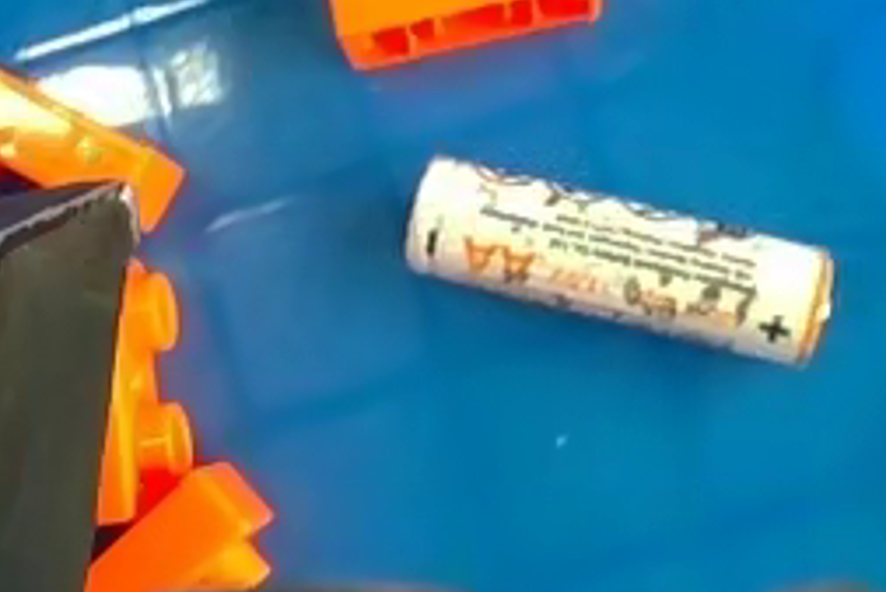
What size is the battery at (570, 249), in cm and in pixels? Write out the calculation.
Physical span ≈ 4.7 cm
Edge pixels: (415, 210), (826, 313)
Apparent span = √((826 − 415)² + (313 − 210)²) = 424 px
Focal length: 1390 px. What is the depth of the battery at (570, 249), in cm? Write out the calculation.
Distance from the camera = focal length × physical span / apparent span = 1390 × 4.7 / 424 = 15.4 cm
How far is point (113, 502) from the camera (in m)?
0.144
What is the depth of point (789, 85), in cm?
16.4
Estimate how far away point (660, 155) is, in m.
0.163
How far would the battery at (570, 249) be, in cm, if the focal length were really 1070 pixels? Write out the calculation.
Distance from the camera = focal length × physical span / apparent span = 1070 × 4.7 / 424 = 11.9 cm
